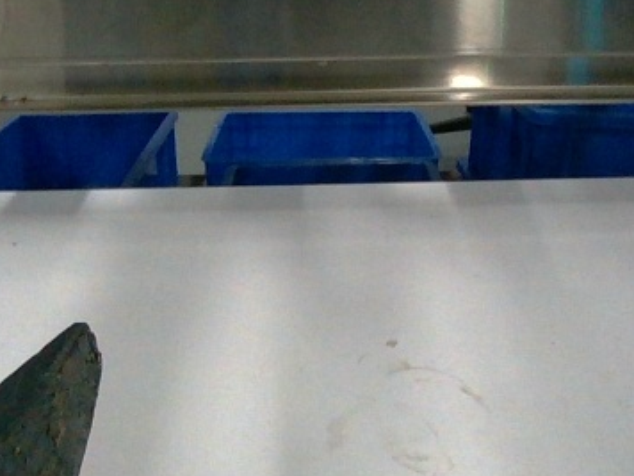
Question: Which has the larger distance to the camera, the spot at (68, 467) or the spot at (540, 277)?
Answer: The spot at (540, 277)

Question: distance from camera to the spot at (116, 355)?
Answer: About 40.1 cm

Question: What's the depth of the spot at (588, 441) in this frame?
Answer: About 34.3 cm

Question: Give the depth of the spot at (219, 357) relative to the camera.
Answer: About 39.6 cm

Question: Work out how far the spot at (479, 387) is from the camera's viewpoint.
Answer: About 37.1 cm

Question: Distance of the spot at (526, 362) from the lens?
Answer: About 38.5 cm

